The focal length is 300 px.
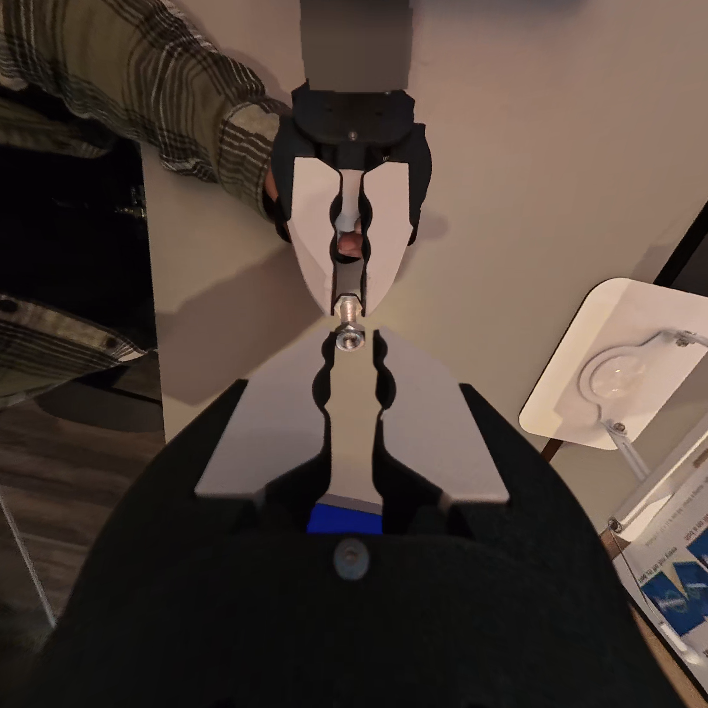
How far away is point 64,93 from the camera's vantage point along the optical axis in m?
0.25

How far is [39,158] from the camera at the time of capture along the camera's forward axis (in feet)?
0.98

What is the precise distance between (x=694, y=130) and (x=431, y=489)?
436mm

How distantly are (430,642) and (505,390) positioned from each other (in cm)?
41.7

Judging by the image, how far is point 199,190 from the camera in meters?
0.33

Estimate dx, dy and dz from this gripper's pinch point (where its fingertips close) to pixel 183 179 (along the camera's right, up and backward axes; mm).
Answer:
(-186, 181, -180)

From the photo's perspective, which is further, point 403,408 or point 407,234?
point 407,234

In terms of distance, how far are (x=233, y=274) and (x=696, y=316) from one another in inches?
21.54

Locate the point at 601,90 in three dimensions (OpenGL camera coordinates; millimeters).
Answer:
(224, 238, -269)

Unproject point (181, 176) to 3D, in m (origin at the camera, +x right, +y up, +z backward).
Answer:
(-0.188, 0.192, -0.322)

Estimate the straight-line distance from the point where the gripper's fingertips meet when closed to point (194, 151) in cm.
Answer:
23.8

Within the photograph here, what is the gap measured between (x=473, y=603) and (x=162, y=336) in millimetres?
463

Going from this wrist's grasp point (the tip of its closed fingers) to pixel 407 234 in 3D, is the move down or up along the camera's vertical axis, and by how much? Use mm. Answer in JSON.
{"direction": "up", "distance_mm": 56}

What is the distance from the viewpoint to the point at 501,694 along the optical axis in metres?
0.04

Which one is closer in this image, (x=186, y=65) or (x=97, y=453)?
(x=186, y=65)

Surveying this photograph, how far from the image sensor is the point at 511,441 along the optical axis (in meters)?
0.07

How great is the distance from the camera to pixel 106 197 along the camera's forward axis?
36.8 cm

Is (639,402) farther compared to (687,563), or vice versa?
(639,402)

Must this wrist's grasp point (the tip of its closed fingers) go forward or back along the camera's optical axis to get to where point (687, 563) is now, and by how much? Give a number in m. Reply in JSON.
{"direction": "forward", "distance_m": 0.100}

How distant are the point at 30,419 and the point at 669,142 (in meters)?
2.38

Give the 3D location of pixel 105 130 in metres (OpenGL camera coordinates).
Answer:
(-0.274, 0.246, -0.327)

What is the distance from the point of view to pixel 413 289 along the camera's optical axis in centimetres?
35.8

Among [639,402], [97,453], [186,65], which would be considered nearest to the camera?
[186,65]

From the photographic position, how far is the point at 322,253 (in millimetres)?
157

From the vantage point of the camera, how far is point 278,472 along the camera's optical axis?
0.218ft

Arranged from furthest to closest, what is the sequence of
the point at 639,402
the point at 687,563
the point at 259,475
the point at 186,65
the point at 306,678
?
the point at 639,402 → the point at 687,563 → the point at 186,65 → the point at 259,475 → the point at 306,678

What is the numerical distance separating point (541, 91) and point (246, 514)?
1.299 feet
